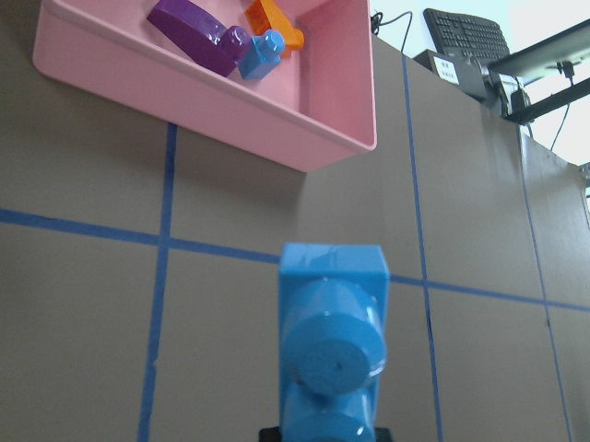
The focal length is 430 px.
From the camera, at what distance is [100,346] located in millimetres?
335

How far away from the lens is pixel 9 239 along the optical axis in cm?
31.4

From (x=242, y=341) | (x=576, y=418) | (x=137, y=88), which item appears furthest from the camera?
(x=576, y=418)

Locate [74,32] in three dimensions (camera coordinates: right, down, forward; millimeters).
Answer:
(-157, -136, 303)

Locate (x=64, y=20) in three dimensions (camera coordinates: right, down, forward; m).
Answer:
(-0.158, -0.139, 0.292)

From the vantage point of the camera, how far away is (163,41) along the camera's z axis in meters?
0.439

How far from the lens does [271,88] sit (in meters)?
0.520

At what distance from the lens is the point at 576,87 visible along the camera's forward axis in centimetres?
104.3

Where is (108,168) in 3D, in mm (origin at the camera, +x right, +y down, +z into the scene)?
(-163, -48, 374)

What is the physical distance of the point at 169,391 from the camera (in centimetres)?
35.9

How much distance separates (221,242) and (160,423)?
0.168m

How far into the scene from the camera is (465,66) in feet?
3.293

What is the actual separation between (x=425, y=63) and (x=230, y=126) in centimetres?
63.0

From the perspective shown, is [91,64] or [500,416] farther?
[500,416]

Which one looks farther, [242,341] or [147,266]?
[242,341]

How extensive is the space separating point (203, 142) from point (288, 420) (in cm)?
36.0

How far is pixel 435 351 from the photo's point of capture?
23.62 inches

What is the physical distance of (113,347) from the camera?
13.43 inches

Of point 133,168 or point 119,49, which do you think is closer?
point 119,49

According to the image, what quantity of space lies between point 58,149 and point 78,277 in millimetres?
107

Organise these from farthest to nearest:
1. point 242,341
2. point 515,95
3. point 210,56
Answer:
point 515,95
point 210,56
point 242,341

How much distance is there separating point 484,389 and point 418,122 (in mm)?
440

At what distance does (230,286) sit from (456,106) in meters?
0.627
